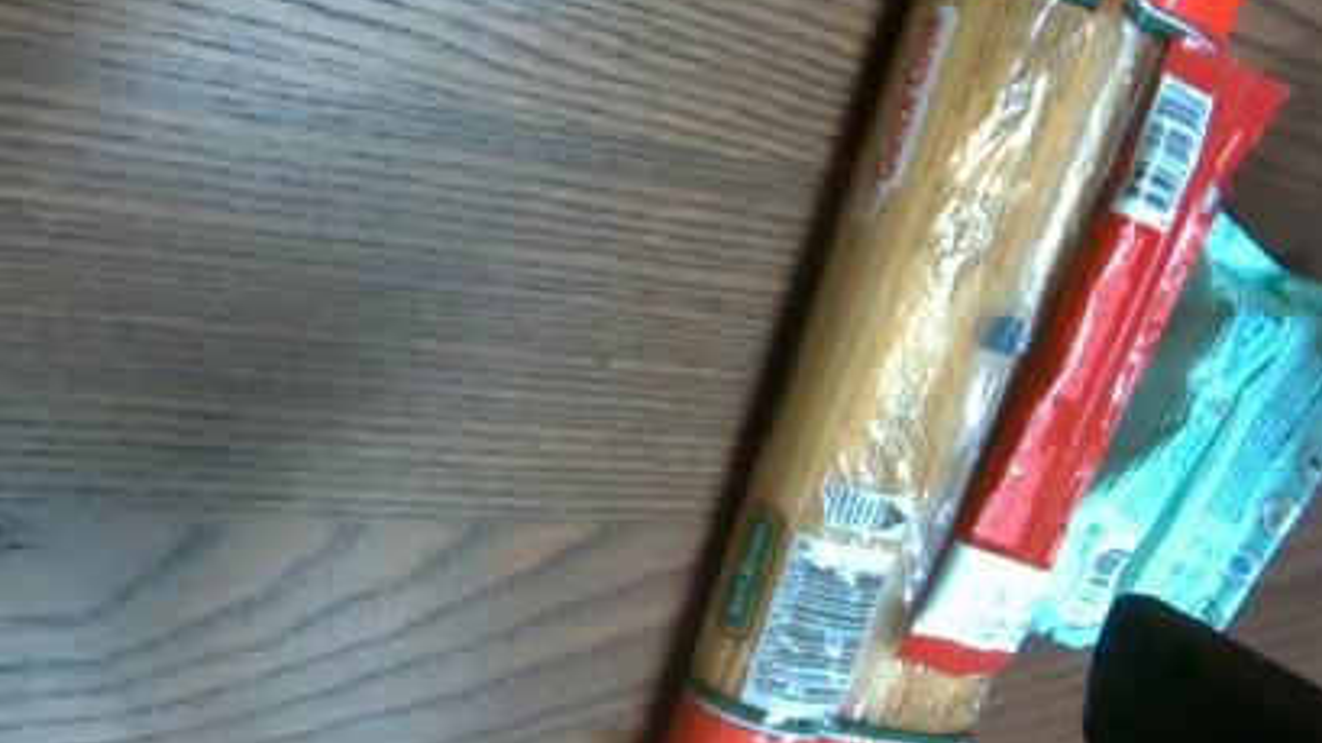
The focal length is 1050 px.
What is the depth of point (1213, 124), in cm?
23.8
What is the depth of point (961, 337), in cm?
23.9
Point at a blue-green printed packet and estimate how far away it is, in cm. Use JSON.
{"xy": [1236, 428], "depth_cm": 29.1}
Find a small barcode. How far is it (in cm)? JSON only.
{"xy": [1171, 143], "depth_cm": 23.5}
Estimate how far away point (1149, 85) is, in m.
0.23
